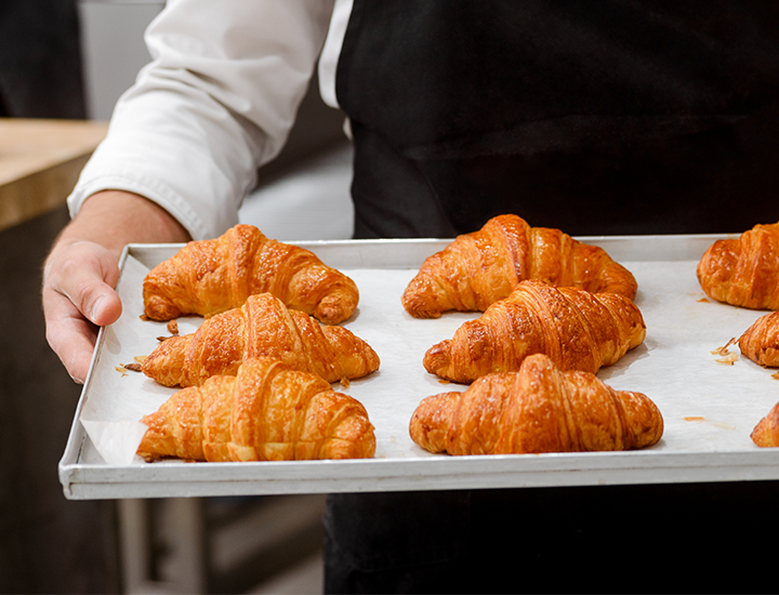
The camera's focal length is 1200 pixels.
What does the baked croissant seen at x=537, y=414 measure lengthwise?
Approximately 135 millimetres
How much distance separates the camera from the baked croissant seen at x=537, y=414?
Approximately 645 millimetres
